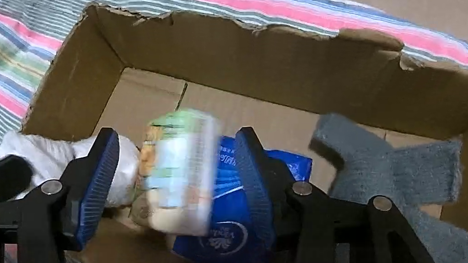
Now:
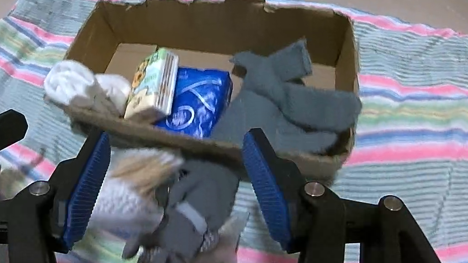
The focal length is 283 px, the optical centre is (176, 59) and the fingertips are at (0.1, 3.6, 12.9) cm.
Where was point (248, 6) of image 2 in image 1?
[369, 52]
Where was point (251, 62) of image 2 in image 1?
[354, 150]
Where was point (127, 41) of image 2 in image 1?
[137, 67]
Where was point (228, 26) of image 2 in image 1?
[319, 71]
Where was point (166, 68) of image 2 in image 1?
[197, 153]
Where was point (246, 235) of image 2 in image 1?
out of view
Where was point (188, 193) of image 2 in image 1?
out of view
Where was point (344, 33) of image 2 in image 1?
out of view
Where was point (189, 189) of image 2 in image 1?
out of view
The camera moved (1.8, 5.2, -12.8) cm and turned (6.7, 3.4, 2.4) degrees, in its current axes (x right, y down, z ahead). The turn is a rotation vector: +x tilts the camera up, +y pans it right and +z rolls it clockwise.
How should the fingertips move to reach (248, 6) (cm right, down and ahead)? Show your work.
In image 1: (369, 52)
Lens distortion: too large to triangulate
Depth by eye ~ 23.5 cm
Right of the camera ~ 6.1 cm
Down from the camera ~ -4.6 cm
From the fingertips = (right, down, depth) - fingertips = (6.1, -4.6, 23.5) - (0.1, 3.6, 12.9) = (6.0, -8.2, 10.6) cm
Is that point where the fingertips would close? no
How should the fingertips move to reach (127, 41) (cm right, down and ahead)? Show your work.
In image 1: (137, 67)
Lens distortion: small
With the camera's turn undone = (137, 67) rotated by (-6.7, -3.4, -2.4) degrees = (120, 103)
Disparity in y = 103 - 41 = 62 px
Pixels from centre = 103 - 59 = 44 px
Depth = (focal length * move down - pixels from centre * move ahead) / disparity = (283 * 5.2 - 44 * (-12.8)) / 62 = (1471.6 - (-563.2)) / 62 = 2034.8 / 62 = 32.8 cm
Right of the camera = (x - centre x) * depth / focal length = (127 - 176) * 32.8 / 283 = -5.7 cm
Down from the camera = (y - centre y) * depth / focal length = (41 - 59) * 32.8 / 283 = -2.1 cm
From the fingertips = (right, down, depth) - fingertips = (-5.7, -2.1, 32.8) - (0.1, 3.6, 12.9) = (-5.8, -5.7, 19.9) cm
Is that point where the fingertips would close? no
